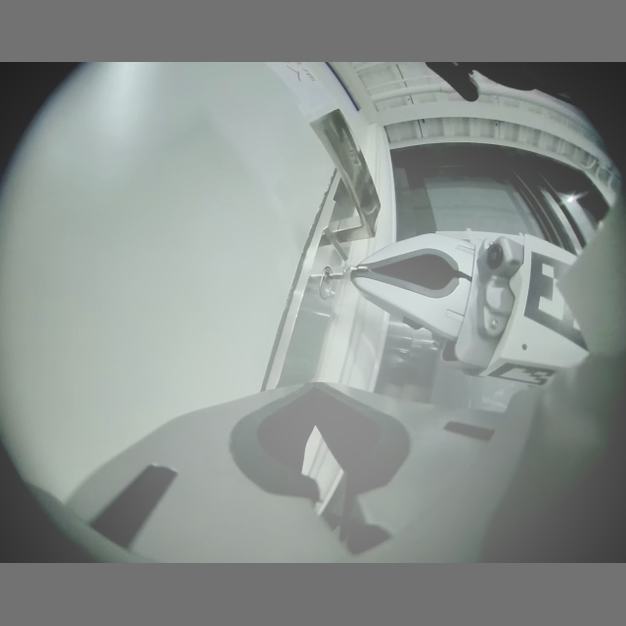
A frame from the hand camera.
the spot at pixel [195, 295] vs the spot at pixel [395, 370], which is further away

The spot at pixel [395, 370].

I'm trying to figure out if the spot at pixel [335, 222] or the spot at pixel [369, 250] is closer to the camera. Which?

The spot at pixel [335, 222].

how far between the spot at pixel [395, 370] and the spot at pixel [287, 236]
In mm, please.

480 mm.

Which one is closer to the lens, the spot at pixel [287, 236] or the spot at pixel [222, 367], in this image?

The spot at pixel [222, 367].

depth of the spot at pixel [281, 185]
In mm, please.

116 mm.

